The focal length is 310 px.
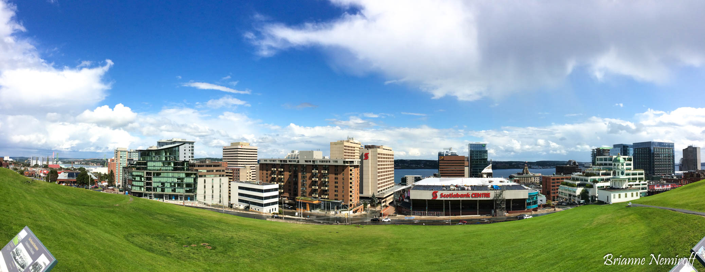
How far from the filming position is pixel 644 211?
3503cm

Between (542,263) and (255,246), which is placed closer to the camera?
(542,263)

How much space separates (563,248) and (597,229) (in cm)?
615

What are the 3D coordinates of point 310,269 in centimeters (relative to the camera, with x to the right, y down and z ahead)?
(-473, 1512, 3516)

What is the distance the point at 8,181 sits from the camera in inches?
1515

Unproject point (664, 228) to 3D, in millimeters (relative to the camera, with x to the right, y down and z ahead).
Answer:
(27659, 8185, 27438)

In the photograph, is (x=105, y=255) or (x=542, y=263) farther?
(x=542, y=263)

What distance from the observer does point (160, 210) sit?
54.0 metres

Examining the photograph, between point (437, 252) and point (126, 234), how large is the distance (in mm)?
39344

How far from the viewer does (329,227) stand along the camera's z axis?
227ft

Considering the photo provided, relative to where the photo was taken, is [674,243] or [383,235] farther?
[383,235]

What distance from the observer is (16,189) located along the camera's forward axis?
32.4m

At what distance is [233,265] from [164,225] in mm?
17523

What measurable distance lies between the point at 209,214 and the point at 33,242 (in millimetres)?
52095

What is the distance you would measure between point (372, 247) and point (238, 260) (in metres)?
19.7

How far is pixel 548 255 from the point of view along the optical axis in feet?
106

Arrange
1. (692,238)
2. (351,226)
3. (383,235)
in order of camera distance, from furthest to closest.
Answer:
(351,226), (383,235), (692,238)

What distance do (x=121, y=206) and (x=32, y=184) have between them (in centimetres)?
1195

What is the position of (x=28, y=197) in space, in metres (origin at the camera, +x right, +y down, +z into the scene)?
(-33.92, 6.39, 32.38)

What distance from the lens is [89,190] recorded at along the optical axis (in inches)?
2189

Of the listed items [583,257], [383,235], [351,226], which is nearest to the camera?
[583,257]

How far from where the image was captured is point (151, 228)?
4206 cm

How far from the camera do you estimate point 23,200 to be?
30594mm
